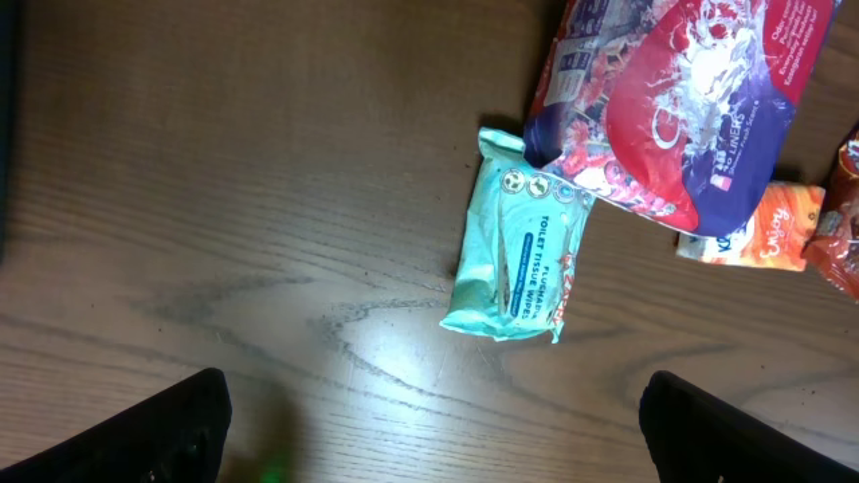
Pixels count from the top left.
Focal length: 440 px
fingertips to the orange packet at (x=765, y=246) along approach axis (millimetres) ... 165
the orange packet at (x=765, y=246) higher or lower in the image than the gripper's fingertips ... higher
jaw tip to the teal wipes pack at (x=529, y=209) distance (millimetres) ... 169
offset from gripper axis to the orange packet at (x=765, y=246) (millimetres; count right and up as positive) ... 203, -46
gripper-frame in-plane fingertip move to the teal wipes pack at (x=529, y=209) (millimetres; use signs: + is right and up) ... 55, -20
